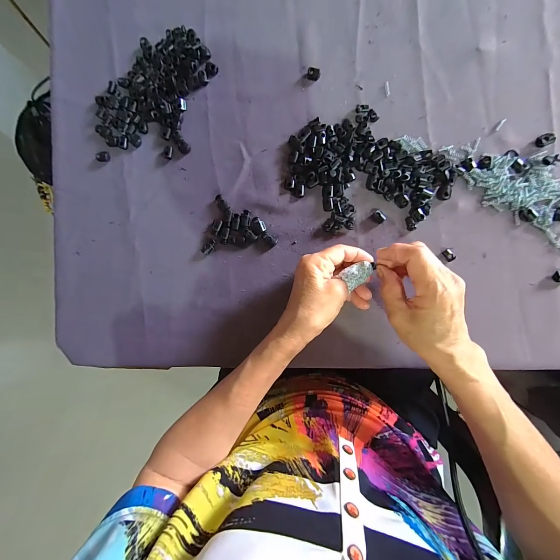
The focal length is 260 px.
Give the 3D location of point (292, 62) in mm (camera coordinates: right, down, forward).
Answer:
(16, -268, 322)

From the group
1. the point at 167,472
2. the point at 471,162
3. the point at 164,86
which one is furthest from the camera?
the point at 164,86

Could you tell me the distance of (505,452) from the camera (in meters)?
0.229

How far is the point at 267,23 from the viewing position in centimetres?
32.5

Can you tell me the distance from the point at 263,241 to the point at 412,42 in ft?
0.951

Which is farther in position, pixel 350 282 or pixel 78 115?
pixel 78 115

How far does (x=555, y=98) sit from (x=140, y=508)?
0.579m

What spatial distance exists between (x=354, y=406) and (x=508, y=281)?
228mm

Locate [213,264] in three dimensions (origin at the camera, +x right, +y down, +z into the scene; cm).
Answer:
(-8.4, -1.9, 33.1)

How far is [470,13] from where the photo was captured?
0.296 meters

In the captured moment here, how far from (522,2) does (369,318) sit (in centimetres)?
39.2

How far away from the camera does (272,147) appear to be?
1.064ft

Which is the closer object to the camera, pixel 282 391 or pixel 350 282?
pixel 350 282

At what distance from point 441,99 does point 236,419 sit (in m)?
0.422

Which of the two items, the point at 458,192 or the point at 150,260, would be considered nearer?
the point at 458,192

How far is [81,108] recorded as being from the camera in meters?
0.354

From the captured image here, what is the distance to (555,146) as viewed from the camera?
28.6 centimetres

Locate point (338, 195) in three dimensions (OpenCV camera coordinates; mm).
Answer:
(69, -100, 309)

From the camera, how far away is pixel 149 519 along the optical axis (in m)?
0.211

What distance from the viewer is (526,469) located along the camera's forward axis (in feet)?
0.732

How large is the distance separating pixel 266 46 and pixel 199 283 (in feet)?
1.011

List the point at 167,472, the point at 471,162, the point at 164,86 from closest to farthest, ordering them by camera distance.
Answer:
the point at 167,472 → the point at 471,162 → the point at 164,86

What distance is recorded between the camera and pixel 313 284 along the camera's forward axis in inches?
9.91
